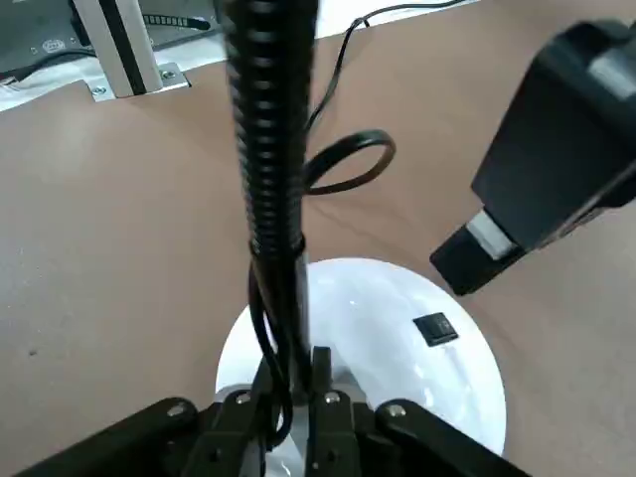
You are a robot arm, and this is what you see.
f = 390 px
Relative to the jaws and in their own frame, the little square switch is seven centimetres to the right, zero centimetres up and five centimetres forward.
